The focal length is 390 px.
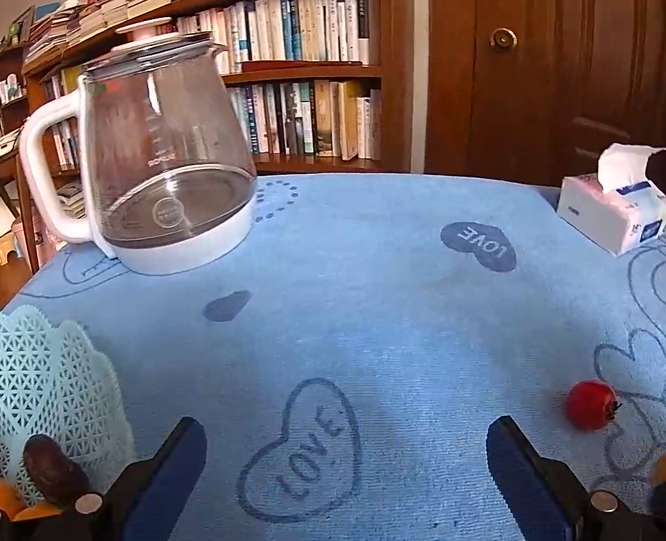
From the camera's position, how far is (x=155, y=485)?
74 mm

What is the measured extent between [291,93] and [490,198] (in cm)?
78.4

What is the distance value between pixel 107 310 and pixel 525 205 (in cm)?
40.9

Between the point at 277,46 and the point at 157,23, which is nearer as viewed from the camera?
the point at 157,23

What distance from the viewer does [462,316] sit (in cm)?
24.9

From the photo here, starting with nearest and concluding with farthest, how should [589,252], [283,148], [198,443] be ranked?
1. [198,443]
2. [589,252]
3. [283,148]

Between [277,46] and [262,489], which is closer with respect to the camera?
[262,489]

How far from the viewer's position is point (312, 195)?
15.81 inches

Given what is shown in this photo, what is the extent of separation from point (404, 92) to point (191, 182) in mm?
850

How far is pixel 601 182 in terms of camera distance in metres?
0.311

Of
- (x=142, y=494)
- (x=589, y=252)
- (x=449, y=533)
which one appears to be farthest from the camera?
(x=589, y=252)

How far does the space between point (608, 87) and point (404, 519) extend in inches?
45.39

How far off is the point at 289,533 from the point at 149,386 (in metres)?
0.122

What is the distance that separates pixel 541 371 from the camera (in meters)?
0.207

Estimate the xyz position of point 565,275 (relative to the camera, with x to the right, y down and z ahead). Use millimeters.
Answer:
(190, -1, 283)

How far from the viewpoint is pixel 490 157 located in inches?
41.29

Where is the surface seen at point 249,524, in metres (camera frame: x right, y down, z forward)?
(-0.038, 0.111, 0.145)

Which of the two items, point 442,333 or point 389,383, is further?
point 442,333

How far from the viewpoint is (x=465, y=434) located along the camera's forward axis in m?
0.179

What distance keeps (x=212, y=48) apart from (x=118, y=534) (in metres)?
0.315

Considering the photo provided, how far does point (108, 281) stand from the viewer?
0.978 feet

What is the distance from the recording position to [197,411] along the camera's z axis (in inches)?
7.68

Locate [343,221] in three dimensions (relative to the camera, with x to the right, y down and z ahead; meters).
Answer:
(0.009, -0.045, 0.357)
